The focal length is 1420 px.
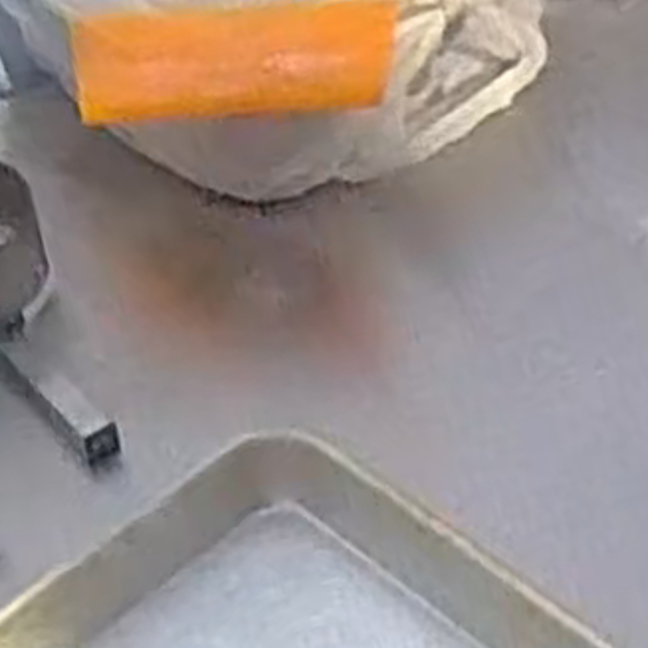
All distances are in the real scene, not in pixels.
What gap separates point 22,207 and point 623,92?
41.0 cm

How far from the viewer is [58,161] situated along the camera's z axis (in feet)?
3.369

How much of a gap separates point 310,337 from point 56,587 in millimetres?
254

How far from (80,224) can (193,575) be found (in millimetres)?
260

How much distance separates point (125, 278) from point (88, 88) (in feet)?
0.361

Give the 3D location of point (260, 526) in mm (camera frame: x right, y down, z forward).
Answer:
(-31, 100, 702)

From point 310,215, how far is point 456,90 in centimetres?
14.7

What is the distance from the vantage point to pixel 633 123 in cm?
95.1

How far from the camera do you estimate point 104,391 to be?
80.7 centimetres

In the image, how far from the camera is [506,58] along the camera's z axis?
0.960m

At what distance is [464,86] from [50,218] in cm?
29.3

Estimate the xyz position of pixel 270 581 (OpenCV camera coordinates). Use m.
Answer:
(-0.026, 0.125, 0.684)

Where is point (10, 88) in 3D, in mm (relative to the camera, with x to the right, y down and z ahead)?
(-220, -164, 1018)

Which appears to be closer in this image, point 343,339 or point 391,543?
point 391,543

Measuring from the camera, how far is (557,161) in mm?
929

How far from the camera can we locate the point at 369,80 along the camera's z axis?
2.746ft

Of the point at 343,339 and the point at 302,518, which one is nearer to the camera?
the point at 302,518

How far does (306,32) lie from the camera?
0.860 meters

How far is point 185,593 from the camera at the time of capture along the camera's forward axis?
67.7 cm

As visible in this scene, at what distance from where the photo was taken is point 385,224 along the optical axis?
889 millimetres
